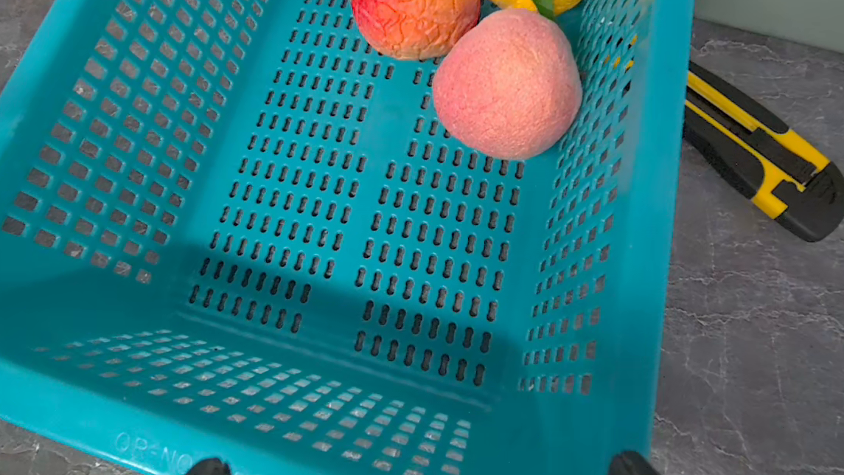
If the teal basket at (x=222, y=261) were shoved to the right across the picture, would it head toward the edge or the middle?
the middle
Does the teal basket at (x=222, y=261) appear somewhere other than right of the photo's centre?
yes
